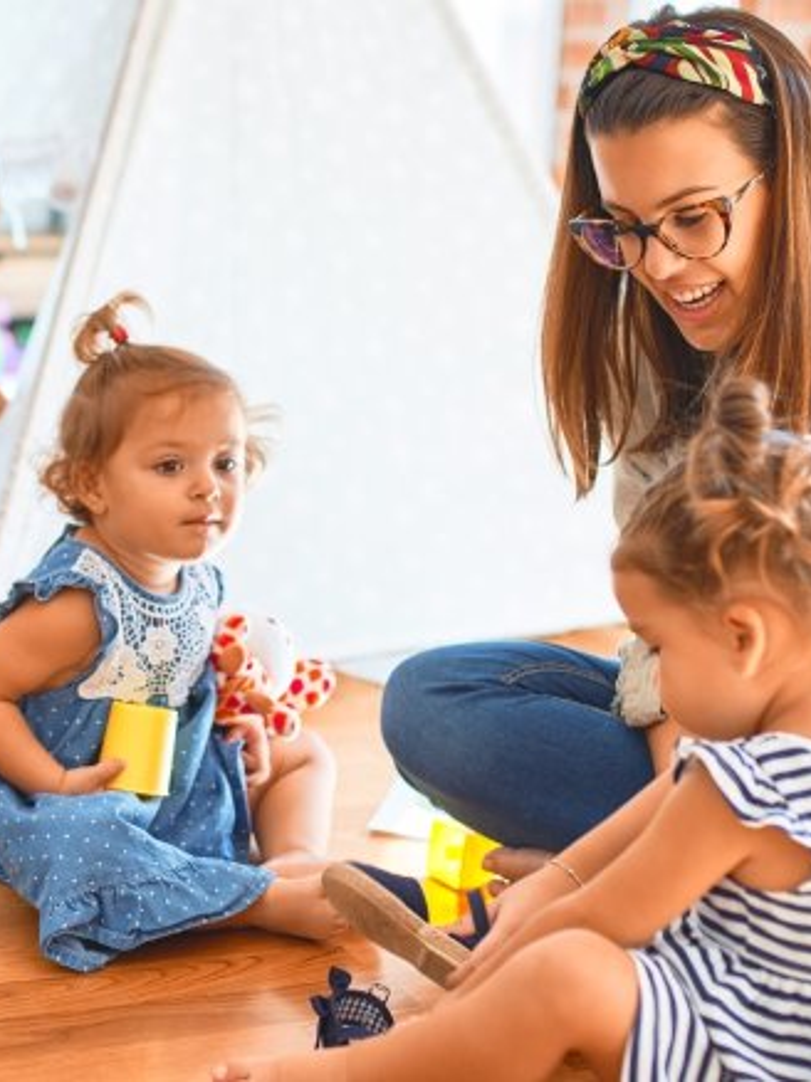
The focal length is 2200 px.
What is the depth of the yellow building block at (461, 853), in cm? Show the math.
Opposite edges: (458, 822), (458, 891)
Physical size across the line of sight: about 5.9 cm
Apparent size = 891 - 822 = 69 px
Depth = focal length * physical size / apparent size = 2200 * 5.9 / 69 = 188.1 cm
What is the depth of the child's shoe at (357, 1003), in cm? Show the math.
Opposite edges: (311, 1007), (390, 1007)
Physical size across the line of sight: about 5.6 cm
Apparent size = 390 - 311 = 79 px
Depth = focal length * physical size / apparent size = 2200 * 5.6 / 79 = 155.9 cm
